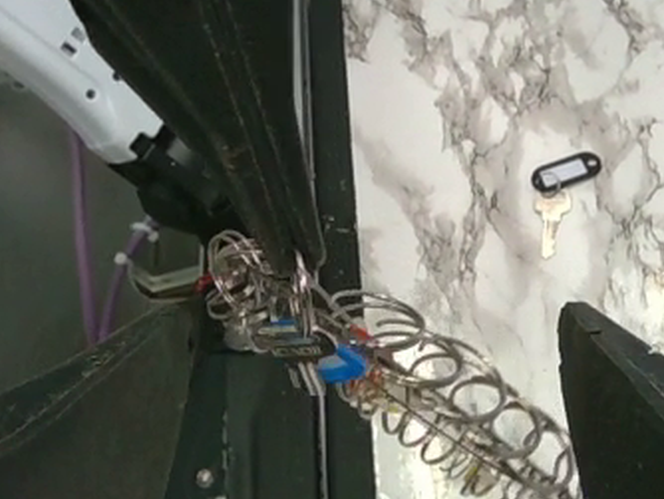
Q1. How far back from the lens is pixel (332,494)?
A1. 49.2 centimetres

Q2. From where the camera is, is pixel (239,166) the more distant one compared to pixel (356,68)?
A2. no

Q3. Give me the range from the camera to pixel (513,28).
A3. 60.5 centimetres

Q4. Tell me the distance from the camera to pixel (408,456).
A4. 48.0 centimetres

Q5. Determine whether pixel (438,221) is positioned at a distance of less than 40 centimetres from the camera.
A5. no

Q6. Could you estimate how far pixel (557,68) is from the camera?
A6. 57.0 centimetres

Q7. Distance of pixel (356,68) relative to pixel (239,166)?
A7. 50.9 centimetres

